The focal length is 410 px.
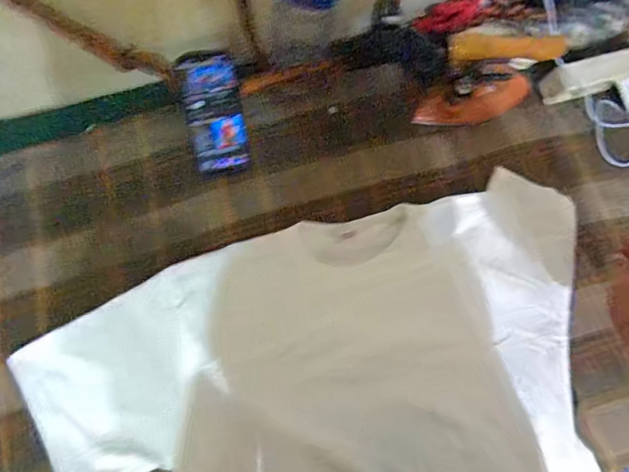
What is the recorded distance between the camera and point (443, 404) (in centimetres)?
53.2

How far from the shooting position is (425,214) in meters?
0.59

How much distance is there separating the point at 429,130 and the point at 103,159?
507 millimetres

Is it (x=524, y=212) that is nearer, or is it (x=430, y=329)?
(x=430, y=329)

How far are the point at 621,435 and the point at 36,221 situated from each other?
2.599 feet

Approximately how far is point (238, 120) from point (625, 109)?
60.3 cm

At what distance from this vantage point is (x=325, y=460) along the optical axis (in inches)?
19.72

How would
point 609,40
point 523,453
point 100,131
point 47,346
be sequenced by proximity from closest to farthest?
point 47,346
point 523,453
point 100,131
point 609,40

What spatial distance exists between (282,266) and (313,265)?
4.2 centimetres

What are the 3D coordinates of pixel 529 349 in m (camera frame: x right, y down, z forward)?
(0.277, 0.148, 0.556)

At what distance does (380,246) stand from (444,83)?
0.925 ft

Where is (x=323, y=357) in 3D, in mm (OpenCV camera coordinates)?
(10, 162, 543)

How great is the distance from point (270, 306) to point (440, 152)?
0.36 meters

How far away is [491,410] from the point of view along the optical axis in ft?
1.74

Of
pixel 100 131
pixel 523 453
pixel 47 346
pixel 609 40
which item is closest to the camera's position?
pixel 47 346

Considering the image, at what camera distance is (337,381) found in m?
0.54

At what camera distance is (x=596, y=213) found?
64.7cm

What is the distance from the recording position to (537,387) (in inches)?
21.39

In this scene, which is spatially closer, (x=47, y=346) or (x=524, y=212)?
(x=47, y=346)

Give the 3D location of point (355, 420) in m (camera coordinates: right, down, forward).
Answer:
(0.051, 0.235, 0.522)

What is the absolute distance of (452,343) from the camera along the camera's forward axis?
1.792 feet

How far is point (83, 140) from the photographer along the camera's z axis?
1.894ft

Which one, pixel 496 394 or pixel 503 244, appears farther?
pixel 503 244
